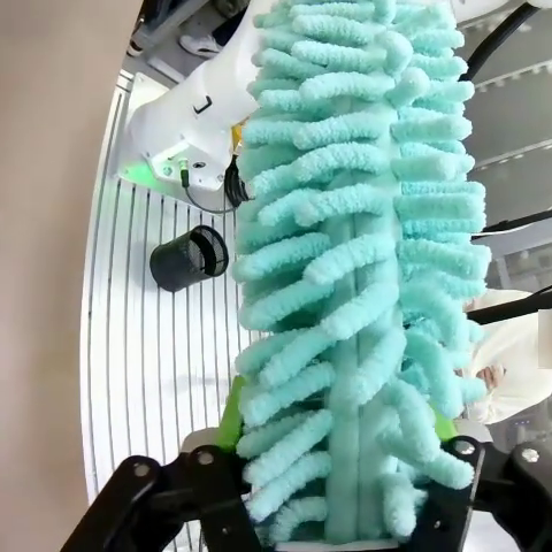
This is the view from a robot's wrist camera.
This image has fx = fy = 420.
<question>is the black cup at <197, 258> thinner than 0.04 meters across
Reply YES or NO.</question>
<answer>NO</answer>
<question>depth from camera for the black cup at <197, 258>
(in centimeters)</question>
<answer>Around 62.6 centimeters.</answer>
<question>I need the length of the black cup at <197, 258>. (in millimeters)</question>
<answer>About 125 millimeters.</answer>
